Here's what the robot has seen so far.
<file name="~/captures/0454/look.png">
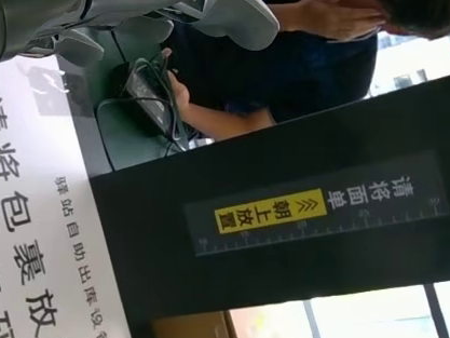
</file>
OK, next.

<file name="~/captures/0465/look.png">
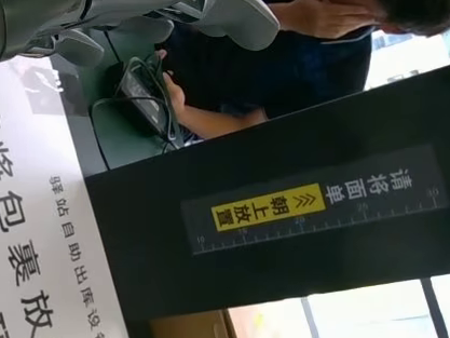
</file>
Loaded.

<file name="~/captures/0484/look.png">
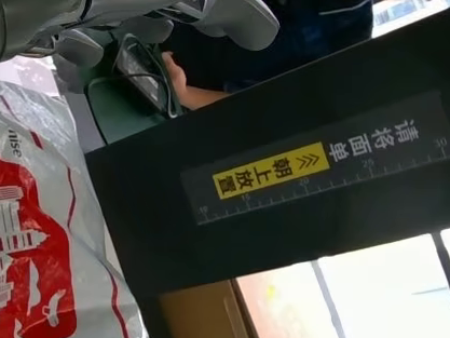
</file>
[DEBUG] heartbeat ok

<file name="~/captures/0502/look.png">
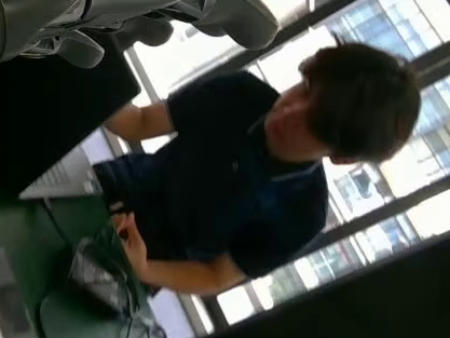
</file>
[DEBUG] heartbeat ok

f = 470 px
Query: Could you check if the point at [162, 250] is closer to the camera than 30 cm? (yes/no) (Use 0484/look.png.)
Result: No
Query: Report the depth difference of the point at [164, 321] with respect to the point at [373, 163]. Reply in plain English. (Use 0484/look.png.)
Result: Along the optical axis, the point at [164, 321] is offset behind the point at [373, 163] by 11.8 cm.
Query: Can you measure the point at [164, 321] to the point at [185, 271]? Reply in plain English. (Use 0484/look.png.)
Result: The point at [185, 271] lies at a distance from the point at [164, 321] of about 9.0 cm.
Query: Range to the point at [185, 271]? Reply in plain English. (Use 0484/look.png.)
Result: From where the picture was taken, the point at [185, 271] is about 41.2 cm away.
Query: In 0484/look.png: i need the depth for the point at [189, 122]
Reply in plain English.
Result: The camera's distance to the point at [189, 122] comes out to 38.8 cm.
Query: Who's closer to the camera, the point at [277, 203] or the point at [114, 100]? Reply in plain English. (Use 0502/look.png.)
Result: Of the point at [114, 100] and the point at [277, 203], the one nearer the lens is the point at [114, 100].
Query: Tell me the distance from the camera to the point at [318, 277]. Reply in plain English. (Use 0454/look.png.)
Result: From where the picture was taken, the point at [318, 277] is about 39.0 cm away.
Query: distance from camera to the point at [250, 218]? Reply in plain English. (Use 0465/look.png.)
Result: Measured from the camera, the point at [250, 218] is 39.4 cm away.
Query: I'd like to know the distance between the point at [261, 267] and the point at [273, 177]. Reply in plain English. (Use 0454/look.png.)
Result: Measured point to point, the point at [261, 267] and the point at [273, 177] are 7.7 cm apart.
